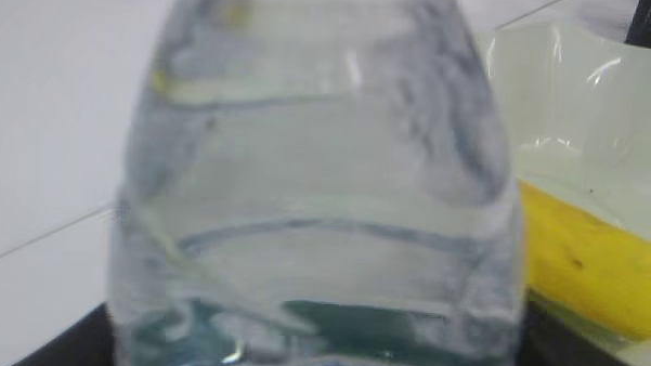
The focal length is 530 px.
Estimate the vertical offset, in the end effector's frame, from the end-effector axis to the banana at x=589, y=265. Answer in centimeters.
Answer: In gripper coordinates, the vertical correction needed to align with the banana at x=589, y=265 is 2.7 cm down.
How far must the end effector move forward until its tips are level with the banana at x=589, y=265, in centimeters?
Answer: The approach-axis offset between the TCP and the banana at x=589, y=265 is 6.0 cm.
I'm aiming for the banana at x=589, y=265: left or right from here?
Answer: Relative to the gripper, the banana at x=589, y=265 is on the right.
